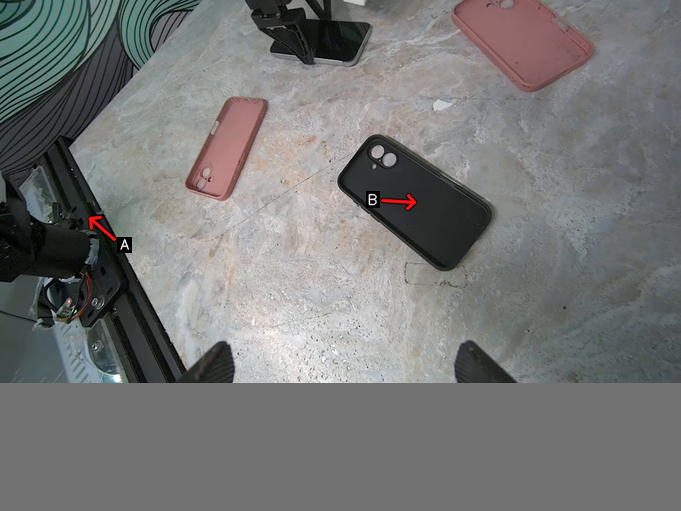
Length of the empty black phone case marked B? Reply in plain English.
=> About 153 millimeters.
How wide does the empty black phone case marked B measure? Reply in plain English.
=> About 80 millimeters.
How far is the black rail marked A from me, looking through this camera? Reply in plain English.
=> That's 408 millimeters.
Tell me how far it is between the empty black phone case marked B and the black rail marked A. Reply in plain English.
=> Looks like 485 millimeters.
